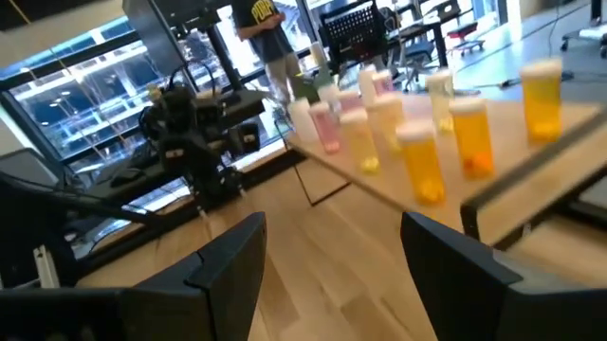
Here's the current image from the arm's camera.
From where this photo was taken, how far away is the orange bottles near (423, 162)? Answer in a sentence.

The camera is separated from the orange bottles near (423, 162) by 0.218 metres.

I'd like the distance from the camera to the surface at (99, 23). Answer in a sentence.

The depth of the surface at (99, 23) is 3.027 metres.

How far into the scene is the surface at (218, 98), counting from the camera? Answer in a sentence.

In this image, the depth of the surface at (218, 98) is roughly 0.601 metres.

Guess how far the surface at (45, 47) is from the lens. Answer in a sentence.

From the lens, the surface at (45, 47) is about 2.906 metres away.

